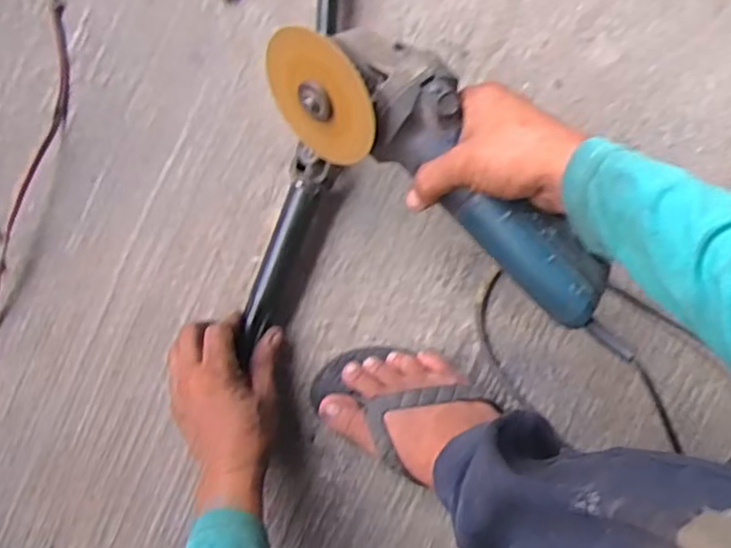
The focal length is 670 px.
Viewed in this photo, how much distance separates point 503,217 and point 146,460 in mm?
384

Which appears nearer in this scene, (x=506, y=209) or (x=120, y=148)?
(x=506, y=209)

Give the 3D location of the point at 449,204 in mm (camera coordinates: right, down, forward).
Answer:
(61, -50, 477)

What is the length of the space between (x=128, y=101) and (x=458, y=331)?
0.361 meters

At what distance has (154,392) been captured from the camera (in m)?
0.600

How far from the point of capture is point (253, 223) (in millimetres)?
608

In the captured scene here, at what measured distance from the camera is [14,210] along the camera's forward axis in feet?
1.891

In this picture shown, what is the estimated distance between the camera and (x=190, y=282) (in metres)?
0.598

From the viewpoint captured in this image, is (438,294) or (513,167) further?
(438,294)

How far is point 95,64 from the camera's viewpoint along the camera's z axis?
60.4 centimetres

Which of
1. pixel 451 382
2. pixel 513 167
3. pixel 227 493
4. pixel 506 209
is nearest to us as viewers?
pixel 513 167

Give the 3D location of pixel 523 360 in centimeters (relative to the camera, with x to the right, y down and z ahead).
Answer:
(14.7, 8.1, 61.5)

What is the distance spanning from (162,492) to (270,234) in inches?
9.96

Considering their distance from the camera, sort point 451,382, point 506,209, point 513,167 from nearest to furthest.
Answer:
point 513,167 → point 506,209 → point 451,382

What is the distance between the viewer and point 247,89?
0.605m

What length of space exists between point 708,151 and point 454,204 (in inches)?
11.89

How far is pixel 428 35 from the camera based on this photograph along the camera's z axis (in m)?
0.608

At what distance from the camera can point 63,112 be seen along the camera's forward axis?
0.593 m

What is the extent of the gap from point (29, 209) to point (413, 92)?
0.357 metres

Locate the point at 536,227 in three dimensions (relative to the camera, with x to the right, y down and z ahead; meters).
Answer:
(0.118, -0.032, 0.455)

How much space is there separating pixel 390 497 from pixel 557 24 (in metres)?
0.464

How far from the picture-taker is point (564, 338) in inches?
24.32

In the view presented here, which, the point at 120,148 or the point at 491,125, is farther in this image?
the point at 120,148
